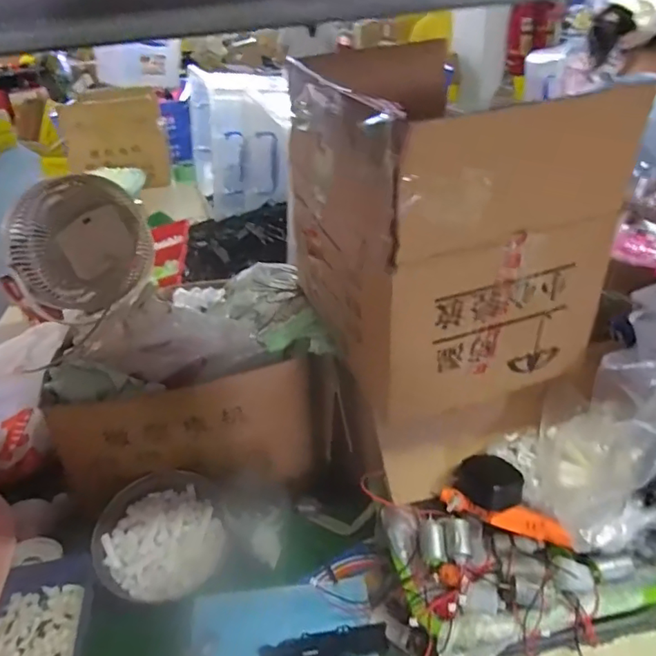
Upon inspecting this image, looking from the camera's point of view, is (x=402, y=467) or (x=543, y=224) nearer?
(x=543, y=224)

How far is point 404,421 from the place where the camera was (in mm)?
505

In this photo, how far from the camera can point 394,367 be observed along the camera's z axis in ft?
1.500

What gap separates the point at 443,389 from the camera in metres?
0.491

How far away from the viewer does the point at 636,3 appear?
3.100 feet

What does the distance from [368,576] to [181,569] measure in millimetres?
191

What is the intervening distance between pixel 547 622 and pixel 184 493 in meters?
0.373

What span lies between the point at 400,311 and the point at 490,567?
25.9cm

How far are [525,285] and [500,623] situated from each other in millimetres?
280

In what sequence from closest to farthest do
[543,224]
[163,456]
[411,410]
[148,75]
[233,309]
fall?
[543,224], [411,410], [163,456], [233,309], [148,75]

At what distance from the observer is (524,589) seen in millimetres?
470

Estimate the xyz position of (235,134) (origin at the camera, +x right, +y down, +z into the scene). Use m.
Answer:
(-0.204, -0.423, 1.114)

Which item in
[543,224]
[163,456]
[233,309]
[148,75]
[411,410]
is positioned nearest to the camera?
[543,224]

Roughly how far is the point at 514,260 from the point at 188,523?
0.426 metres

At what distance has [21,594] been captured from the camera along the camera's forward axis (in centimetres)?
52.1

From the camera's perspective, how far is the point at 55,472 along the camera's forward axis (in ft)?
2.150

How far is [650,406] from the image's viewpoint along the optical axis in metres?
0.500

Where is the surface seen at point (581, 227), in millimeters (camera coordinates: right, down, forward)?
(207, -84, 443)

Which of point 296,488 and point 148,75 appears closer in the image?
point 296,488

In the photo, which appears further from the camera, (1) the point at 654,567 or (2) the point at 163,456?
(2) the point at 163,456

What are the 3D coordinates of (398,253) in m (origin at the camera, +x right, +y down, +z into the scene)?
(0.052, -0.056, 0.394)

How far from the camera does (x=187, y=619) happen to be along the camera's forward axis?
52.6 cm

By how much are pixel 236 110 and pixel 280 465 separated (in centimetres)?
77.5
